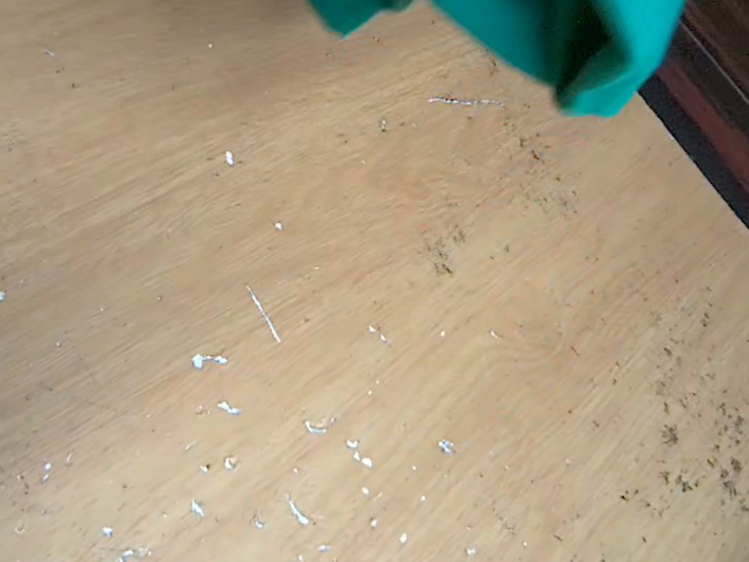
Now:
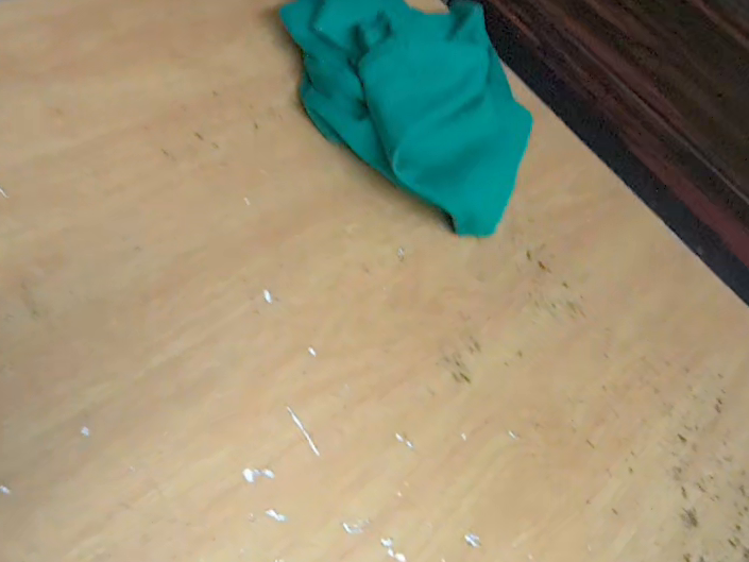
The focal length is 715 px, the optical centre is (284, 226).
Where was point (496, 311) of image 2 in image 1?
[484, 200]
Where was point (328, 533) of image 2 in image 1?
[288, 431]
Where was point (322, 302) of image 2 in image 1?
[293, 171]
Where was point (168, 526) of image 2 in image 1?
[99, 413]
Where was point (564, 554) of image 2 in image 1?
[541, 465]
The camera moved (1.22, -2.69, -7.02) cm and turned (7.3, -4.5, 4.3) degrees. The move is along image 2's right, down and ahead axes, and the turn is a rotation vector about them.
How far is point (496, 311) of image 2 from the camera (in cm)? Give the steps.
In image 1: (484, 200)
Lens distortion: small
Corrected for the turn = (484, 200) rotated by (-7.3, 4.5, -4.3) degrees = (547, 274)
Shift in x = 547 - 496 = 51 px
Pixels from centre = 547 - 284 = 263 px
Depth = (focal length × move right - pixels from centre × move ahead) / shift = (715 × 1.22 - 263 × (-7.02)) / 51 = (872.3 - (-1846.26)) / 51 = 2718.56 / 51 = 53.3 cm
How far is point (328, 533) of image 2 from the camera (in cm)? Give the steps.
In image 1: (288, 431)
Lens distortion: small, but non-square pixels can throw off triangulation
Estimated depth ≈ 39.6 cm
